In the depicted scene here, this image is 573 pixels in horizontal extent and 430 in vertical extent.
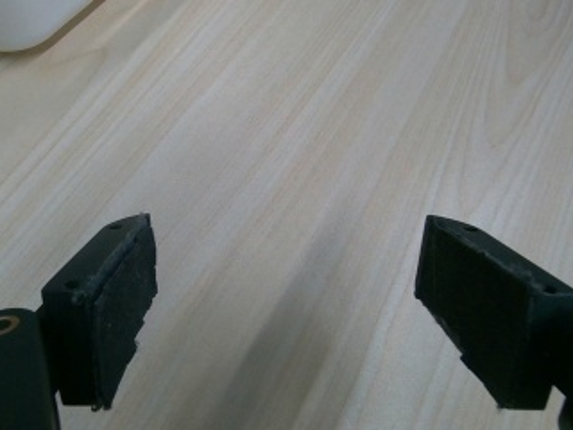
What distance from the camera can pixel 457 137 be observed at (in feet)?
0.587

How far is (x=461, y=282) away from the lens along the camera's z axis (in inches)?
3.26

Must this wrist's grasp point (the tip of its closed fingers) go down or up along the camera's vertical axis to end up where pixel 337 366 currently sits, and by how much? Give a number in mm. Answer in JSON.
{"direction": "down", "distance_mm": 43}

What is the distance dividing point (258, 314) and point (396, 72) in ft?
0.428

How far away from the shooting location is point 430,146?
174 mm

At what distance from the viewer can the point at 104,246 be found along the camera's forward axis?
0.253 feet

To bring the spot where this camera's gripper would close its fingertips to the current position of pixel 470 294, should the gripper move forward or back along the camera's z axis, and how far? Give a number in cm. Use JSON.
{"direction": "back", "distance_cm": 3.3}

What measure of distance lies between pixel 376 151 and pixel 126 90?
10.9 centimetres

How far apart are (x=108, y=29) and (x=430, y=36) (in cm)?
15.6

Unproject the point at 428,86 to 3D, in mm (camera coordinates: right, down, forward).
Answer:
(66, -60, 188)

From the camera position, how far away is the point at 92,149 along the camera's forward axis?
0.477 feet

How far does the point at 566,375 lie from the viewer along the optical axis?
68 mm

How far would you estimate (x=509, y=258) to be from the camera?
0.076 meters

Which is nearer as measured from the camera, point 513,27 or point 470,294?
point 470,294

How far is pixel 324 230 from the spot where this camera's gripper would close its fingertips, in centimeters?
3.9

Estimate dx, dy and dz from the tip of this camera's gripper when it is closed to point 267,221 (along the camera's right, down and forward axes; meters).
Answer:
(-0.007, -0.005, 0.033)

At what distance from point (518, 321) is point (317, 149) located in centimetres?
10.7

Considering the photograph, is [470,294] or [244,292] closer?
[470,294]

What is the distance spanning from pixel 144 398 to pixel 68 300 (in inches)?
2.74

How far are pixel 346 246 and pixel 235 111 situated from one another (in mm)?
72

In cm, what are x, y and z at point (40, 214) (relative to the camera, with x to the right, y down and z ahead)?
(-8.9, 0.0, 13.2)

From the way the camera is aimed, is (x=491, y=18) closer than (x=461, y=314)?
No

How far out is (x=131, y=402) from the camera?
0.380ft

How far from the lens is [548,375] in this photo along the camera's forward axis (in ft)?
0.231

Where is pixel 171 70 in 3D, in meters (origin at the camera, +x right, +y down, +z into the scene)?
(-0.051, -0.063, 0.166)

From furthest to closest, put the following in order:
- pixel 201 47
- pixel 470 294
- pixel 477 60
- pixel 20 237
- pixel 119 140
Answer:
pixel 477 60 > pixel 201 47 > pixel 119 140 > pixel 20 237 > pixel 470 294

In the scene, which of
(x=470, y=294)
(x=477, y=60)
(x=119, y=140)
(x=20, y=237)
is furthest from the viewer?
(x=477, y=60)
